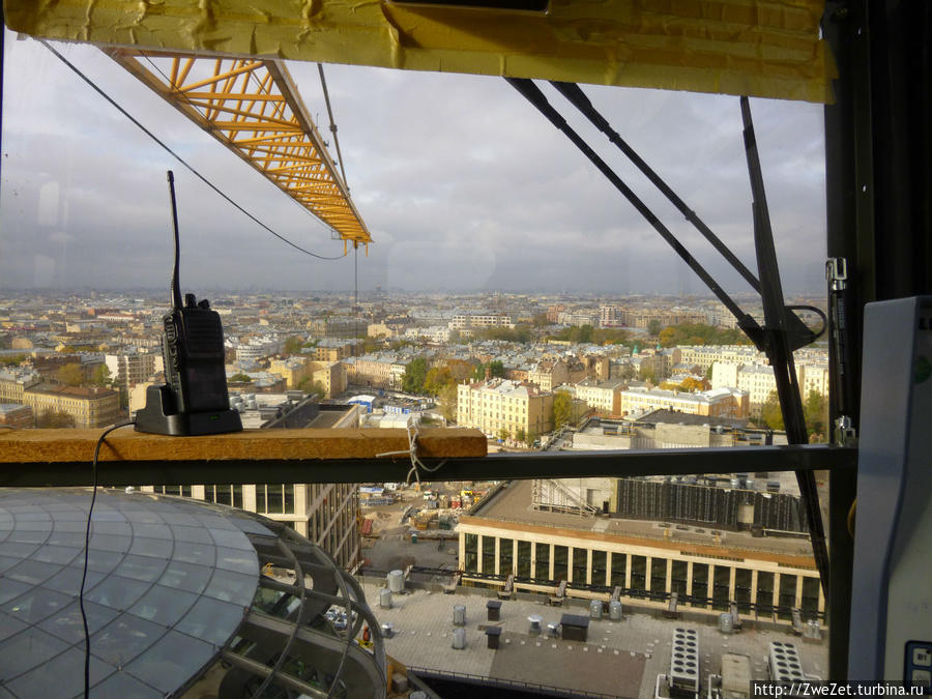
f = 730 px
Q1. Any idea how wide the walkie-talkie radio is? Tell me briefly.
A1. Around 57 mm across.

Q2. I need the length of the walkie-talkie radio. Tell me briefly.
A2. Roughly 257 mm at its longest.

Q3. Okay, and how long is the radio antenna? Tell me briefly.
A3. Around 144 mm long.

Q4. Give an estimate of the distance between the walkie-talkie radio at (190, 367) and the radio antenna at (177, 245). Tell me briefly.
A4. Straight line: 143 mm.

